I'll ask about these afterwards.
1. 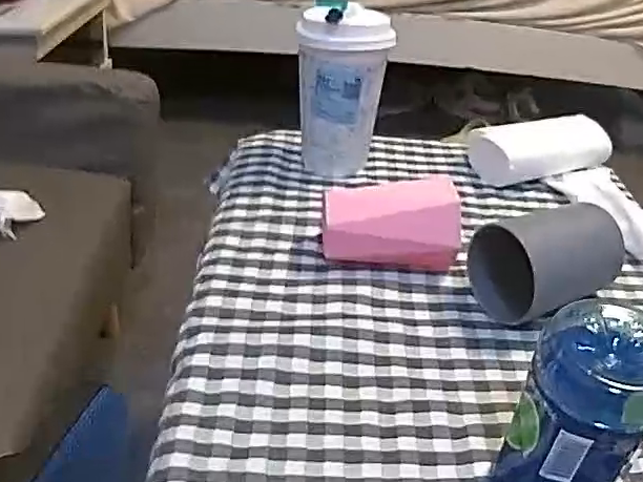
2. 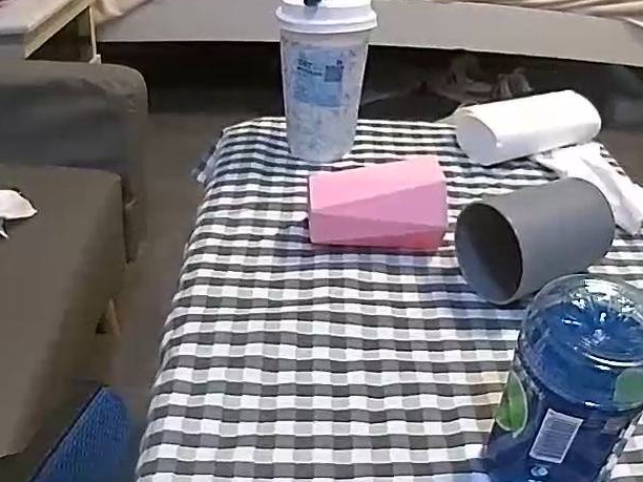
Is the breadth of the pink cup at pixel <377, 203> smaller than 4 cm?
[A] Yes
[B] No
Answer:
[B] No
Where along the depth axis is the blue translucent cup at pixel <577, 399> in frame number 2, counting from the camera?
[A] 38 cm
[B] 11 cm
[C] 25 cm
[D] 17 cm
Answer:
[C] 25 cm
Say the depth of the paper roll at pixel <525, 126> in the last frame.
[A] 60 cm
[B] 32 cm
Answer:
[A] 60 cm
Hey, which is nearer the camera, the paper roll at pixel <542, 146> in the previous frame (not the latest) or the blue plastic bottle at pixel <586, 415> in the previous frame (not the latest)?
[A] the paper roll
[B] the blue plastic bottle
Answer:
[B] the blue plastic bottle
